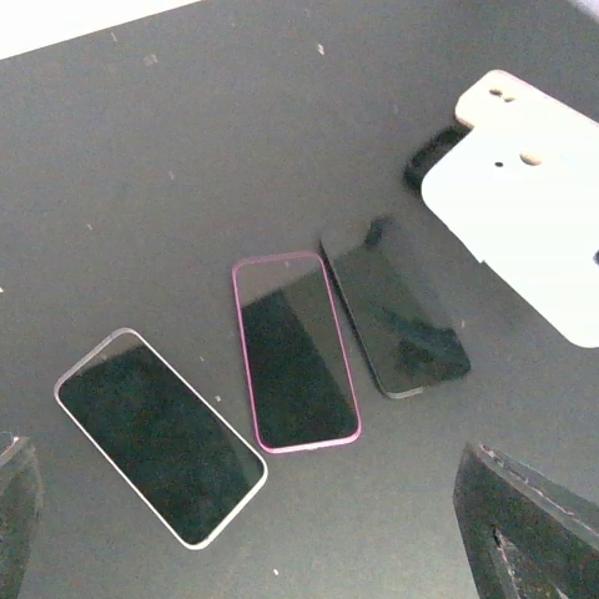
Assuming grippers parked at each side edge of the image and the closer one picks things up, will the left gripper pick up the glossy black-screened phone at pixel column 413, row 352?
No
Moving sideways at a steady speed, the glossy black-screened phone would exit the picture quickest by heading which way, left or right?
Right
